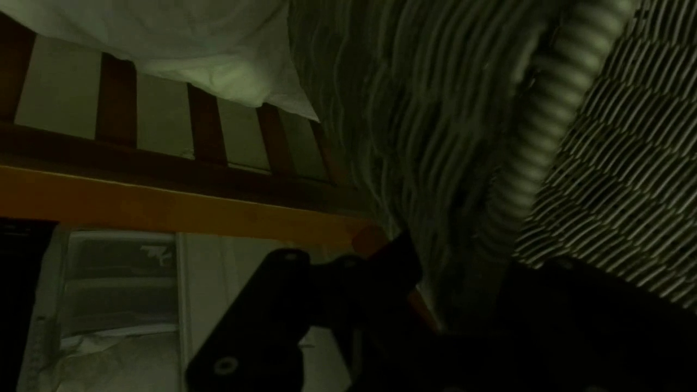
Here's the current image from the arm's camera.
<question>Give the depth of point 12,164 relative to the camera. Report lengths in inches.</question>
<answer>12.4</answer>
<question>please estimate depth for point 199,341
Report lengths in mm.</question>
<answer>1058</answer>
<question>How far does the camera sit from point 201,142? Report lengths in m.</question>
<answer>0.476</answer>
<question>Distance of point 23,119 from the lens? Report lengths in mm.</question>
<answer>371</answer>
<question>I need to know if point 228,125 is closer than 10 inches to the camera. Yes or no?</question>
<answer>no</answer>
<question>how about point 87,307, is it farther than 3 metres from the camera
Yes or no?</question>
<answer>no</answer>
